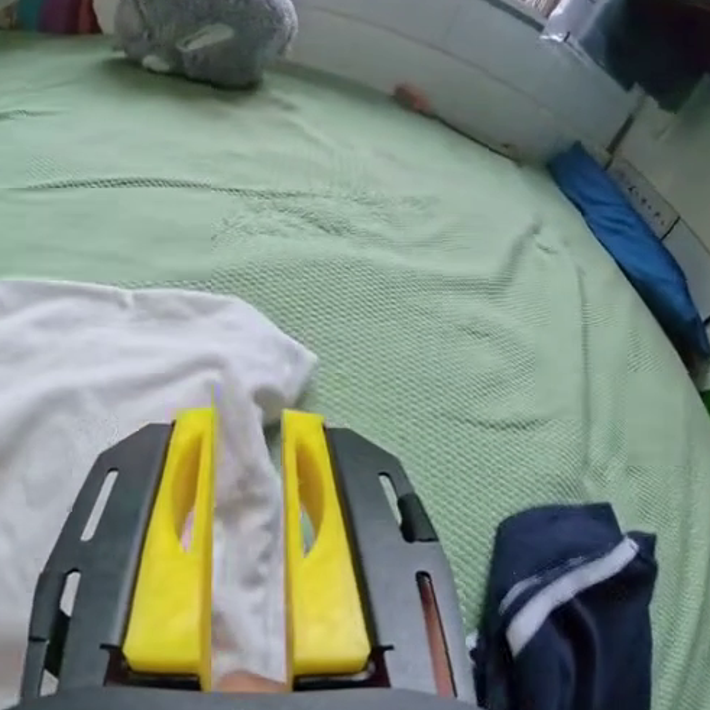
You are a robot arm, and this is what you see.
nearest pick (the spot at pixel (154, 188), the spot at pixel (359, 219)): spot at pixel (154, 188)
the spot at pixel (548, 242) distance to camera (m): 0.761
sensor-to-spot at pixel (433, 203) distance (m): 0.654
